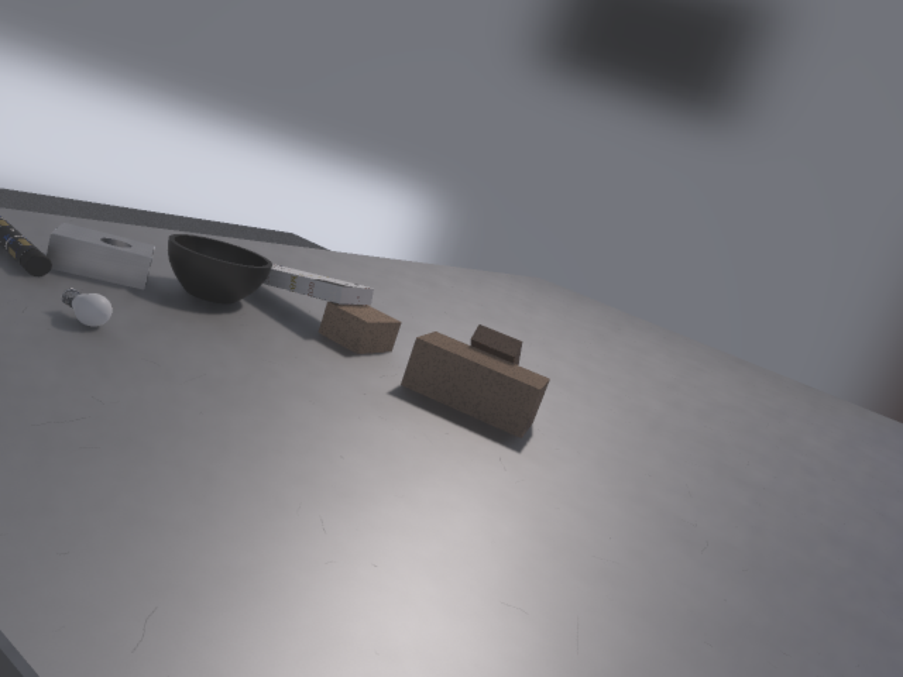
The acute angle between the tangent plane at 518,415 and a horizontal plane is 90°.
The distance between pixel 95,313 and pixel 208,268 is 13cm.
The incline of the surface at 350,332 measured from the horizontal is 90°.
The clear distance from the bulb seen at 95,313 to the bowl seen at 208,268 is 11cm.
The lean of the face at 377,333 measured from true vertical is 0°.
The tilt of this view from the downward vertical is 77°.
